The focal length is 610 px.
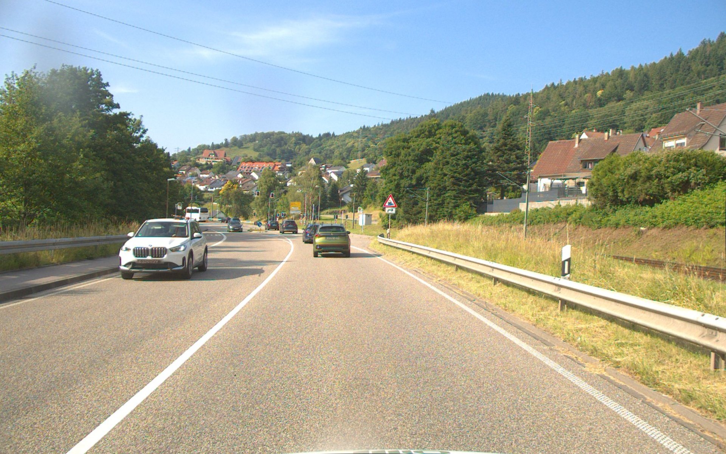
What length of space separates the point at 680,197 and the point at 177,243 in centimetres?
4334

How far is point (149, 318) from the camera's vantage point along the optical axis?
32.5ft

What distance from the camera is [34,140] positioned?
2831cm

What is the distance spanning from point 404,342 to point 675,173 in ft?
160

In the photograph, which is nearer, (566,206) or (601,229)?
(601,229)

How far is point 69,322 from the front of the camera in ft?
30.8

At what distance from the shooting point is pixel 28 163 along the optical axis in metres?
28.3

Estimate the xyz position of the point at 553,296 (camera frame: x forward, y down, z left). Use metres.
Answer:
(10.34, 1.19, -3.13)

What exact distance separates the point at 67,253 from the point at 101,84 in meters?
42.3

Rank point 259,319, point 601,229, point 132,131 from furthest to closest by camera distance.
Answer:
point 132,131, point 601,229, point 259,319

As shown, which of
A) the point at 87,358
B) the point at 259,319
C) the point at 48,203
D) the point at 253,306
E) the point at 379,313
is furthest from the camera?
the point at 48,203

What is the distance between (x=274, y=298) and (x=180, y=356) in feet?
18.4

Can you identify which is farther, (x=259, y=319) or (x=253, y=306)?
(x=253, y=306)

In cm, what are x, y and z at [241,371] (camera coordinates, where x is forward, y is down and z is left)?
(642, 148, 134)

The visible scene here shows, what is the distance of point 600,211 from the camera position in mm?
58423

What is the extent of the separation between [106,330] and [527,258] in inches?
464

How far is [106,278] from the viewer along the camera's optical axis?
56.1ft

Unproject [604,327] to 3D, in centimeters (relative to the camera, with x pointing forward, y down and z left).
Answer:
(801, 130, -309)

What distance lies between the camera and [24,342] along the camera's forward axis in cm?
781

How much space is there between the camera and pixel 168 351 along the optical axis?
7342 mm

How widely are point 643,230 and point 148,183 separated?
47.6 metres

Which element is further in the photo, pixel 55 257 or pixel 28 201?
pixel 28 201

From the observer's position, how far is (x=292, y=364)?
6739mm
